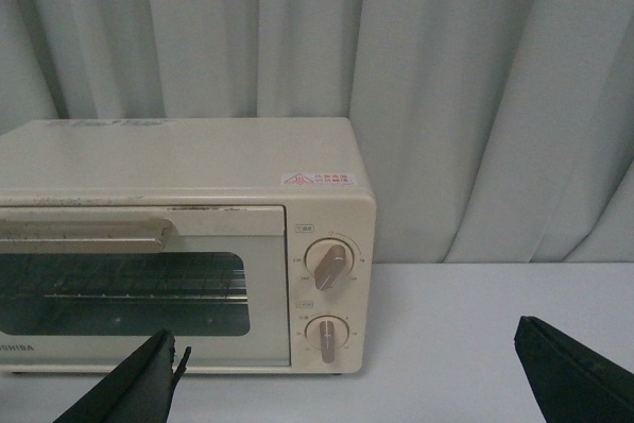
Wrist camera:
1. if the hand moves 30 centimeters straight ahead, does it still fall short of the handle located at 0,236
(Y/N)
N.
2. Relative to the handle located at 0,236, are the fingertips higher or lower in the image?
Lower.
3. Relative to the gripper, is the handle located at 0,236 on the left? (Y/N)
Y.
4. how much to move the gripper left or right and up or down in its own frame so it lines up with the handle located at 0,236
20.5 centimeters left; 7.0 centimeters down.
